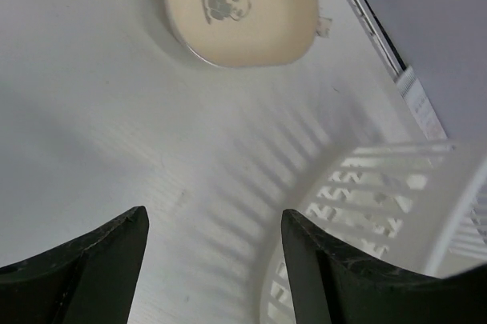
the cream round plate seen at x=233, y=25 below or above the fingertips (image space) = above
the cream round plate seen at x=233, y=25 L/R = right
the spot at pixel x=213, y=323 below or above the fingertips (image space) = below
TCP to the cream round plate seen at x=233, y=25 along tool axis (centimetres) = 20.4
